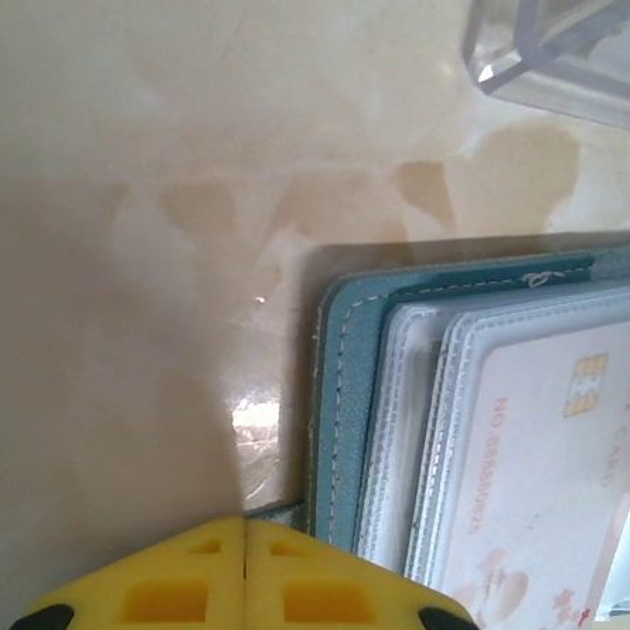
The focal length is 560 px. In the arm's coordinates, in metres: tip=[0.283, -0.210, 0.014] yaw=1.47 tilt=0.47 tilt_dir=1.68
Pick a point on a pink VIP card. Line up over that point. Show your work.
Pink VIP card: at (567, 409)
Where the gripper would land: (240, 540)
Error right in the picture ≈ 0.057 m
Error up in the picture ≈ 0.020 m
Picture right, in the arm's axes = (cos(yaw), sin(yaw)) = (cos(1.47), sin(1.47)) = (0.101, 0.995)
Picture up, in the arm's axes = (-sin(yaw), cos(yaw)) = (-0.995, 0.101)
Move = error right × picture right + error up × picture up = 0.057 × (0.101, 0.995) + 0.020 × (-0.995, 0.101) = (-0.014, 0.059) m
New position = tip + move = (0.283, -0.210) + (-0.014, 0.059) = (0.269, -0.151) m
Length of the move = √((-0.014)² + 0.059²) = 0.061 m
Lined up to begin with (within 0.02 m)? 0.061 ≥ 0.02, so no
